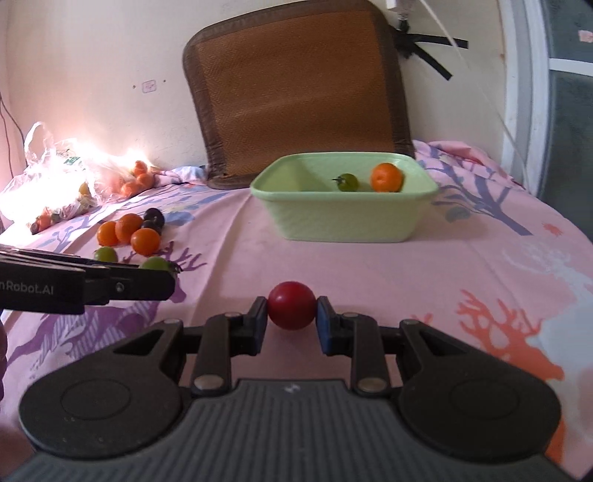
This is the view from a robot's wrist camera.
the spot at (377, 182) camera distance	324 millimetres
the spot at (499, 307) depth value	152 millimetres
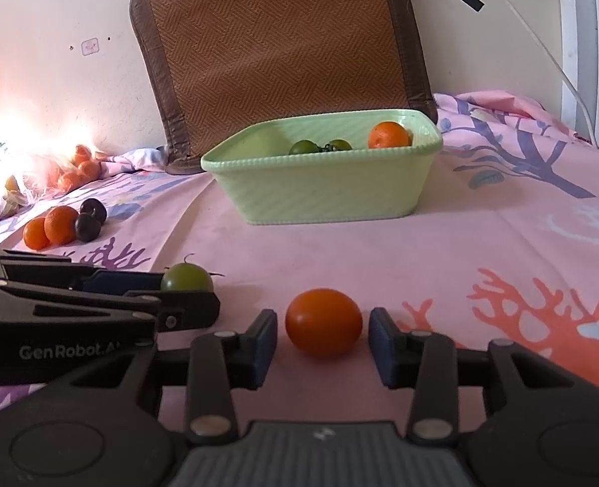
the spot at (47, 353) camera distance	83 millimetres
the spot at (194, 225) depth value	289 millimetres
